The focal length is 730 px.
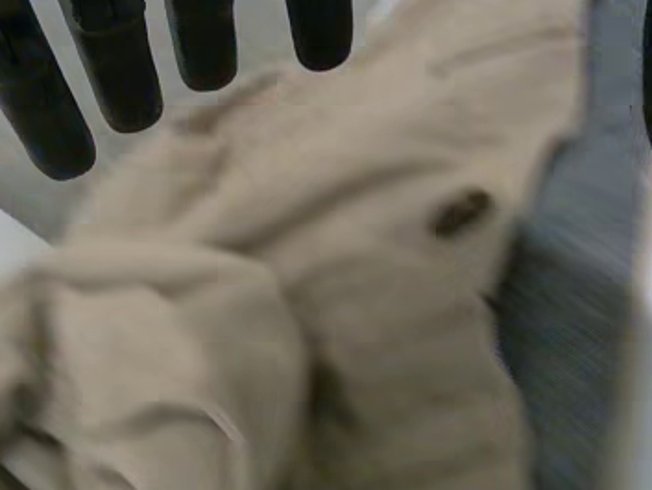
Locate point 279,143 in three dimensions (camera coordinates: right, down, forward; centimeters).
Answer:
(-2.5, -5.4, 39.7)

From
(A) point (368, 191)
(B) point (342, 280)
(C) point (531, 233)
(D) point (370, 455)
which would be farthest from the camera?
(A) point (368, 191)

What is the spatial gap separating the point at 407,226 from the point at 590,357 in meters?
0.081

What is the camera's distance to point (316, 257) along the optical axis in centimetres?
24.8

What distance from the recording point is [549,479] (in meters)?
0.141

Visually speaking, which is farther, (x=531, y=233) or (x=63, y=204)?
(x=63, y=204)

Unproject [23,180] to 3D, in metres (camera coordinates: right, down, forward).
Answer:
(-0.210, -0.044, 0.513)

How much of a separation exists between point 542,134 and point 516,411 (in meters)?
0.101

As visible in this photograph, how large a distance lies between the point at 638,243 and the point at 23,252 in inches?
16.28

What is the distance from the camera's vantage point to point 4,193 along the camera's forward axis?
51.1 centimetres

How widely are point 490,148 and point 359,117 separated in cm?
6.4

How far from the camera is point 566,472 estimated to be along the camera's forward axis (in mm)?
140

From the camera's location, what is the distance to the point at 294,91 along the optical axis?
42.1 centimetres

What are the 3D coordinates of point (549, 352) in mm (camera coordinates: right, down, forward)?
(51, 25, 164)

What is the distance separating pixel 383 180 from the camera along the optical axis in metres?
0.262

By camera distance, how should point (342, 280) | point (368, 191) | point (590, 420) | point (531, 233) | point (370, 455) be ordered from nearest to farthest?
point (590, 420) → point (370, 455) → point (531, 233) → point (342, 280) → point (368, 191)

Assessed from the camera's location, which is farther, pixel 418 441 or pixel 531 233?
pixel 531 233

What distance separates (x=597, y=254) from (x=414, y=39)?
0.193m

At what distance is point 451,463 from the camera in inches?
6.05

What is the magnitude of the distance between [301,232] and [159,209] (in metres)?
0.191

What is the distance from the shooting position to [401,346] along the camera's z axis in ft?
0.592

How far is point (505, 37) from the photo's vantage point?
25.0cm

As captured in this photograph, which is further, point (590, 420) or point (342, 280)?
point (342, 280)
